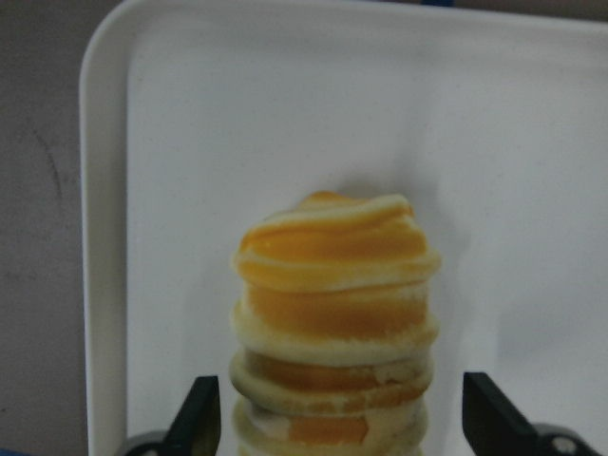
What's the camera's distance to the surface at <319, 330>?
12 centimetres.
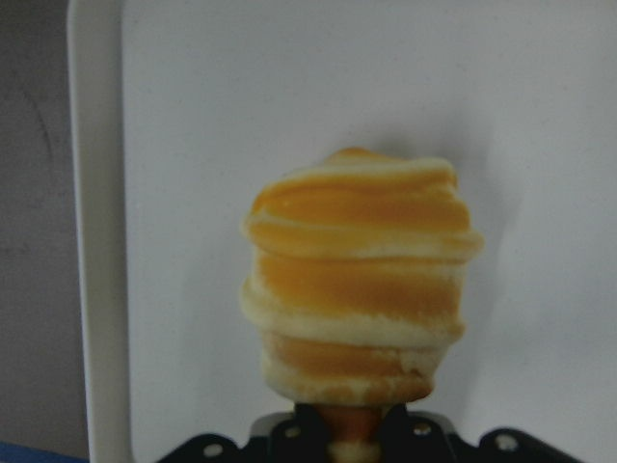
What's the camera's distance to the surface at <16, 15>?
14 centimetres.
